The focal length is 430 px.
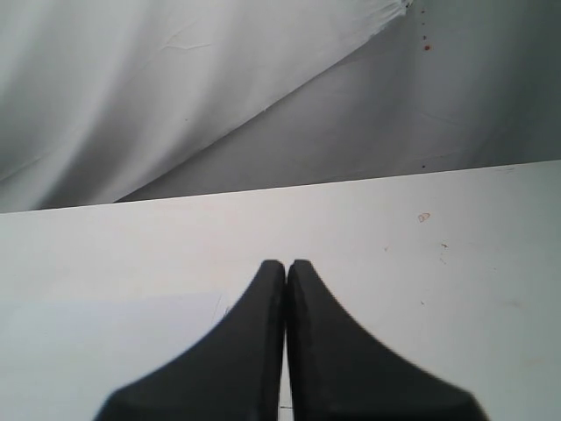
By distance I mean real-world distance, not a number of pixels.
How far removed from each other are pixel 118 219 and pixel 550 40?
0.84m

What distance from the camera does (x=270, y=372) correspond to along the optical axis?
0.212 ft

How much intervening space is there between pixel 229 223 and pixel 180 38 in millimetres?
468

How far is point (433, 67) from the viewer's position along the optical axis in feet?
2.84

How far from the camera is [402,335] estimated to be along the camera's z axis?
1.256 feet

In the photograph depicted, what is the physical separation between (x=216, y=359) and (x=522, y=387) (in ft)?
1.09

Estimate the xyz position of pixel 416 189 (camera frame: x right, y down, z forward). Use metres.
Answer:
(0.197, -0.003, 0.625)

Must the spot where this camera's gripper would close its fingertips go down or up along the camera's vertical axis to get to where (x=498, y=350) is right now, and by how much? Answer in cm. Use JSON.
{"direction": "down", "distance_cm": 9.3}

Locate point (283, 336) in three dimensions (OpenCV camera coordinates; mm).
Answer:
(1, 35, 104)

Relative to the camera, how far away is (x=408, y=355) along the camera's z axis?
1.187ft

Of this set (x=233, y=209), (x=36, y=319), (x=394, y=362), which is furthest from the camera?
(x=233, y=209)

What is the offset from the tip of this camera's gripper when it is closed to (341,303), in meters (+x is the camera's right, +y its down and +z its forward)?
(0.060, 0.079, 0.316)

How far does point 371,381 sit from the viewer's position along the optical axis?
0.06 m

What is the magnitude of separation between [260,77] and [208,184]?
1.014 feet

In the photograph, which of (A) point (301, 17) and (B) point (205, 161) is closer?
(A) point (301, 17)

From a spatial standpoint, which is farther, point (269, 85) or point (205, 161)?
point (205, 161)

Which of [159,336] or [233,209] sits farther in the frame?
[233,209]

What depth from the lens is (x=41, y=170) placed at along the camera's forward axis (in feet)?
3.58

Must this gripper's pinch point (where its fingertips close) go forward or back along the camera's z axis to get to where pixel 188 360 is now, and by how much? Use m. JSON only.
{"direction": "back", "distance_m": 0.053}

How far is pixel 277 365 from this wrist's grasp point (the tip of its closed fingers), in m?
0.05

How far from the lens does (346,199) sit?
0.64m

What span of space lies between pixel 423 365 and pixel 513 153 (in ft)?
2.34

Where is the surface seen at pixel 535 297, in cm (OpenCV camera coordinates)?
(23.0, 9.5, 39.4)

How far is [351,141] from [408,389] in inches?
36.85

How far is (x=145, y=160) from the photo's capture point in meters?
1.05

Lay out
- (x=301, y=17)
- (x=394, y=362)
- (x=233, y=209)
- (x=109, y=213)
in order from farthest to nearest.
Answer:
(x=301, y=17)
(x=109, y=213)
(x=233, y=209)
(x=394, y=362)

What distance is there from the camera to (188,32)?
0.89m
